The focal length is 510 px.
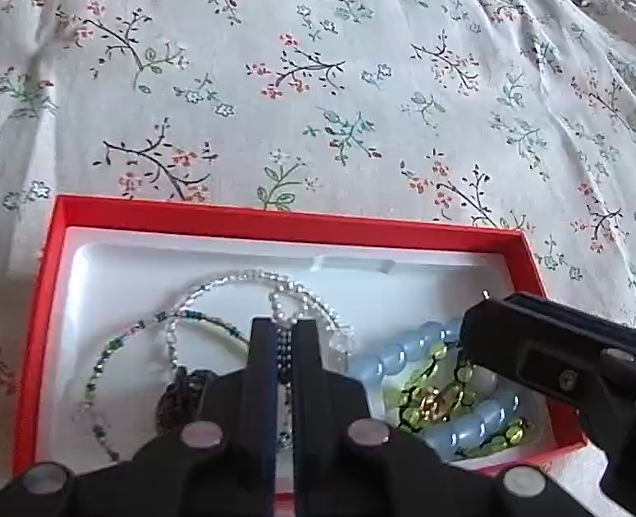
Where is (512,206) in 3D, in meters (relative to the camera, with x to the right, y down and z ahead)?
(0.115, -0.029, 0.282)

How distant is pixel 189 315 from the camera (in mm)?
159

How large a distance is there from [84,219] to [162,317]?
4.2 cm

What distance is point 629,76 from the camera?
390mm

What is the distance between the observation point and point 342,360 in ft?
0.552

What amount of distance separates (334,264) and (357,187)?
77mm

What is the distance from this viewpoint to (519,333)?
0.412ft

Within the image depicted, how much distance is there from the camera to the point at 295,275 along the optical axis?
0.180 meters

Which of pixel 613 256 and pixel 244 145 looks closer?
pixel 244 145

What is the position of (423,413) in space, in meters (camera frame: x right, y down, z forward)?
(0.036, 0.053, 0.163)

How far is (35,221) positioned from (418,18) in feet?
0.936

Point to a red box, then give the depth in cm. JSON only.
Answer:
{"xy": [278, 217], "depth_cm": 16.9}

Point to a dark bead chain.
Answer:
(285, 362)

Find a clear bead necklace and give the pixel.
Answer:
(220, 284)

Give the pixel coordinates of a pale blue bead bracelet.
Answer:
[404, 349]

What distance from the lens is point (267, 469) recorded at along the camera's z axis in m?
0.075

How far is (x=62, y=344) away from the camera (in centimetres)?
13.8

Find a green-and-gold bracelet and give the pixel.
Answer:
(433, 397)

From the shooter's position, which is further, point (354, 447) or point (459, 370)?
point (459, 370)

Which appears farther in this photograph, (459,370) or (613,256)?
(613,256)

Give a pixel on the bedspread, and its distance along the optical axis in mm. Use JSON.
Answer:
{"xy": [220, 61], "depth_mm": 264}

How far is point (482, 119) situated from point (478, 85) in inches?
1.53

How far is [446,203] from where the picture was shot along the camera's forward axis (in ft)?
0.866
